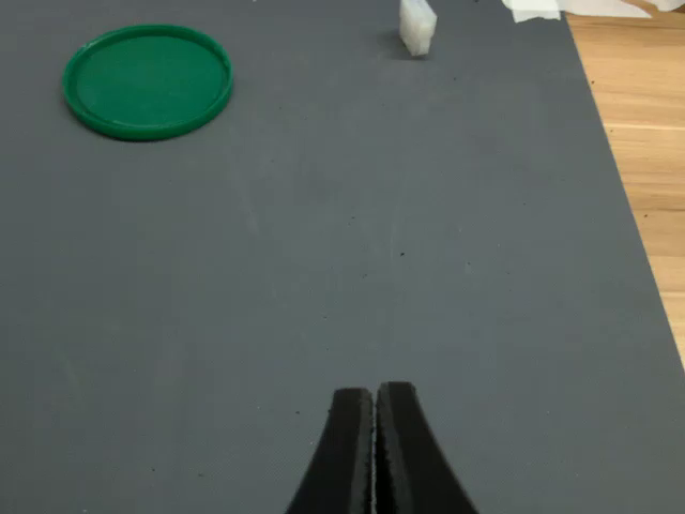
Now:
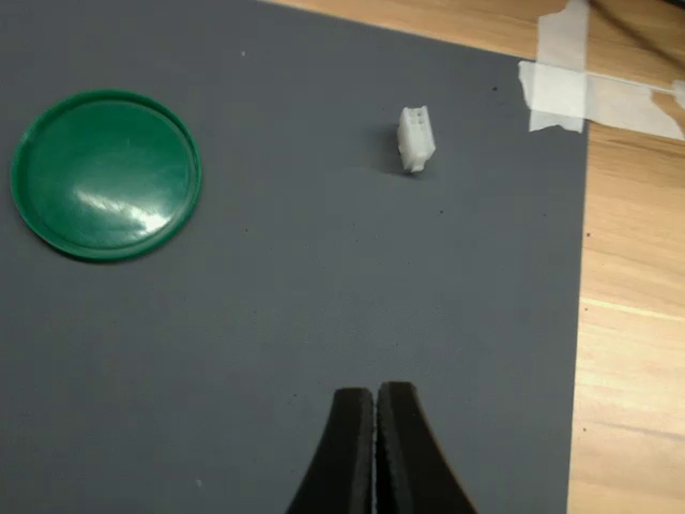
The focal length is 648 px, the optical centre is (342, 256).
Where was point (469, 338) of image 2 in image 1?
[505, 161]
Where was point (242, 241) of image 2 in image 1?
[276, 114]
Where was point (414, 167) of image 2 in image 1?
[420, 49]
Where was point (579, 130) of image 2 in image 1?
[558, 18]
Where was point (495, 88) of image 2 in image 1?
[476, 0]
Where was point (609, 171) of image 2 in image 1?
[595, 42]
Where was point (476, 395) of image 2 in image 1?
[525, 200]
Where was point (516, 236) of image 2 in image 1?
[526, 87]
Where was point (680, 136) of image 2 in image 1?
[647, 16]
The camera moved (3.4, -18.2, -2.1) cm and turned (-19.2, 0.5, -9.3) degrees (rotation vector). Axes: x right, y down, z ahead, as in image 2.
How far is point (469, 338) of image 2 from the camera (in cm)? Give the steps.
In image 1: (505, 161)
Lens distortion: small
Corrected for the turn = (505, 161) rotated by (19.2, -0.5, 9.3) degrees = (550, -48)
Parallax in y = -48 - 338 = -386 px
Pixels from centre = -48 - 256 = -304 px
Depth = (focal length · move down - pixels from centre · move ahead) / parallax = (648 · (-18.2) - (-304) · (-2.1)) / (-386) = (-11793.6 - 638.4) / (-386) = -12432 / (-386) = 32.2 cm
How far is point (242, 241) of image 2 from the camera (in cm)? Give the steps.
In image 1: (276, 114)
Lens distortion: small
Corrected for the turn = (276, 114) rotated by (19.2, -0.5, 9.3) degrees = (307, -153)
Parallax in y = -153 - 241 = -394 px
Pixels from centre = -153 - 256 = -409 px
Depth = (focal length · move down - pixels from centre · move ahead) / parallax = (648 · (-18.2) - (-409) · (-2.1)) / (-394) = (-11793.6 - 858.9) / (-394) = -12652.5 / (-394) = 32.1 cm
